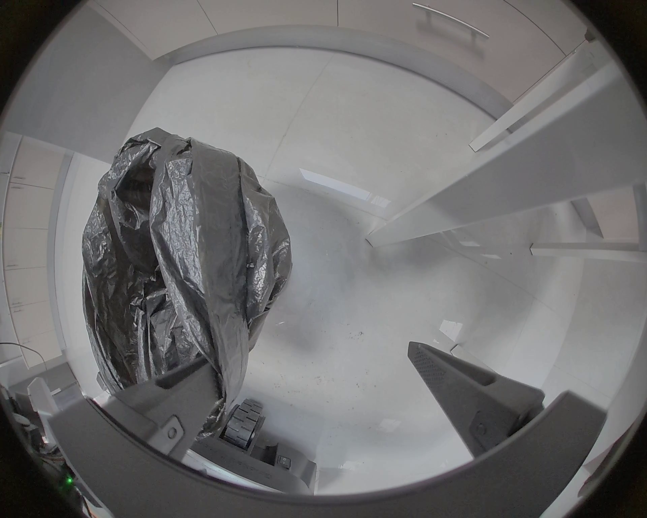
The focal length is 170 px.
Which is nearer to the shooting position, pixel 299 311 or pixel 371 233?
pixel 371 233

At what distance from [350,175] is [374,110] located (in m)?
0.18

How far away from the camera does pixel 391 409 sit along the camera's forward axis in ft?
1.10

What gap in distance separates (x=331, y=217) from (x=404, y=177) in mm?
171

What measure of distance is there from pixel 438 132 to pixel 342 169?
10.18 inches

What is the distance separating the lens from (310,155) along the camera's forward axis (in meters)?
0.32

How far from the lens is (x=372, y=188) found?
319 mm

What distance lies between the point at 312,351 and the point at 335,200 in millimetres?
312

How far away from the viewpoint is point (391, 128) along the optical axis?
0.31 m

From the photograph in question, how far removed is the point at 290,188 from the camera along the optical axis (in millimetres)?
327

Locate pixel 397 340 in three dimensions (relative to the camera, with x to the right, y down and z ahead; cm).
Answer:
(15.8, 17.1, 33.0)

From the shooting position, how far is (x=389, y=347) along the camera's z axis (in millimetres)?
331

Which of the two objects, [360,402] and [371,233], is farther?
[360,402]

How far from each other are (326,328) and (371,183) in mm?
300

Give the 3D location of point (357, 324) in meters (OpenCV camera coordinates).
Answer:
(0.069, 0.130, 0.334)

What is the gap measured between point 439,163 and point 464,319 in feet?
1.16

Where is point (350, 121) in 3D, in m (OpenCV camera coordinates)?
(0.059, -0.296, 0.313)

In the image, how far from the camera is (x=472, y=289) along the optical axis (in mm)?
314

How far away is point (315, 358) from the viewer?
1.124ft

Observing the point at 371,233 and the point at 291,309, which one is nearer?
the point at 371,233

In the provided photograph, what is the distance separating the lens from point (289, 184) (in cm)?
32.7
